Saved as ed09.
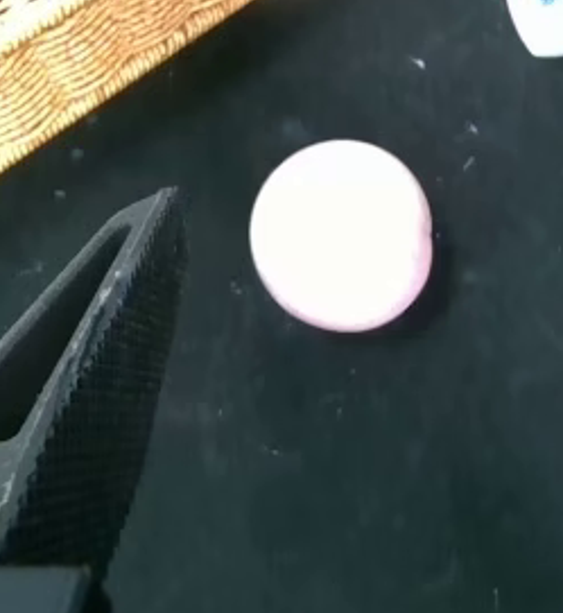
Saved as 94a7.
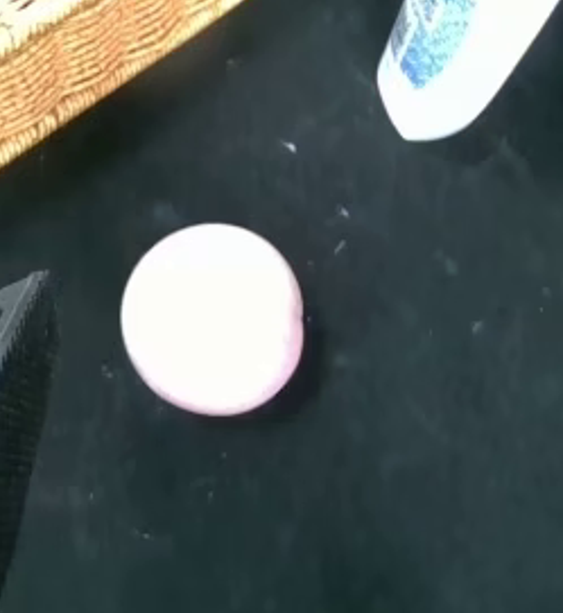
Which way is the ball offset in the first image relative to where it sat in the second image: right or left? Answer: Right
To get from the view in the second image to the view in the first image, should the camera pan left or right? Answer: Left
